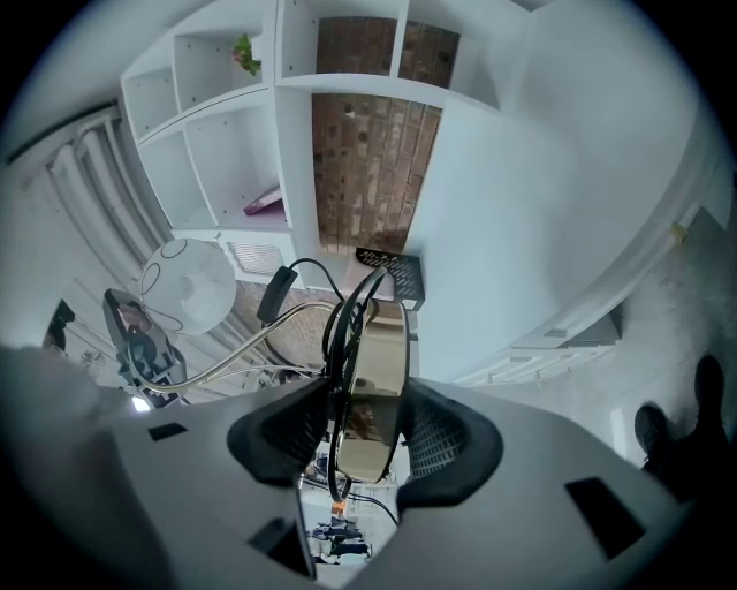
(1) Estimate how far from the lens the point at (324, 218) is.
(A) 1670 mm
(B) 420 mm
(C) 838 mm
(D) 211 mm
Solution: C
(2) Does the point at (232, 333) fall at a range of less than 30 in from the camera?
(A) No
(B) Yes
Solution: A
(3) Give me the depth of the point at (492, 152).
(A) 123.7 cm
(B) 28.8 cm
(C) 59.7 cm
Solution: B
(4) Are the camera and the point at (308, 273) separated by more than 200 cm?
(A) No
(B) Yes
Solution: A
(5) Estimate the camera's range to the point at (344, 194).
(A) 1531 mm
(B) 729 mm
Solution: B
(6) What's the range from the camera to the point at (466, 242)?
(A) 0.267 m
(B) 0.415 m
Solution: B
